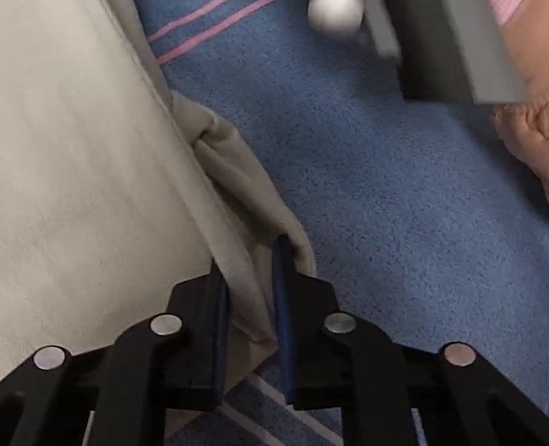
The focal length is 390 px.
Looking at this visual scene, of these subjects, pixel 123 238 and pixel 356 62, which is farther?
pixel 356 62

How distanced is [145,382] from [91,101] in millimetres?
102

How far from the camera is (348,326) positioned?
84 mm

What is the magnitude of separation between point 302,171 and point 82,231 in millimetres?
87

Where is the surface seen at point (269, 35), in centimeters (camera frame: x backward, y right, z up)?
(-17.5, -0.2, 9.2)

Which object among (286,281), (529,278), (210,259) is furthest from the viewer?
(529,278)

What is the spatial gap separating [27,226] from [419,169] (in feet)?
0.542

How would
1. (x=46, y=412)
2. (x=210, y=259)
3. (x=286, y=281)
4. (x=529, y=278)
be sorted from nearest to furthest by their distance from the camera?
(x=46, y=412)
(x=286, y=281)
(x=210, y=259)
(x=529, y=278)

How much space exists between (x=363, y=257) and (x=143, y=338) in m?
0.093

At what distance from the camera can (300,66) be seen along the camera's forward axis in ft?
0.572

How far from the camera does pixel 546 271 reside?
17.6 cm

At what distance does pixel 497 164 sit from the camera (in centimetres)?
19.5

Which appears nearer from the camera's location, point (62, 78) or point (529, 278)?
point (62, 78)

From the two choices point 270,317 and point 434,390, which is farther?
point 270,317

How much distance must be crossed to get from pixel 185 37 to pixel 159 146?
71 millimetres

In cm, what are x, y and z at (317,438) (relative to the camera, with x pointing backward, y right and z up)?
(-11.5, 1.5, -7.3)

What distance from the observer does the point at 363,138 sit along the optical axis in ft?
0.561

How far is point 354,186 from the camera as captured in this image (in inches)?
6.26

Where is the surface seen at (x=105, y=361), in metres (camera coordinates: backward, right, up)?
(-0.073, -0.035, -0.031)

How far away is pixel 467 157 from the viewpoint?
0.617 feet

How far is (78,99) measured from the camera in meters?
0.122

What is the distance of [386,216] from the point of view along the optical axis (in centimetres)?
15.7

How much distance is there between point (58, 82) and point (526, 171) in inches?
9.89
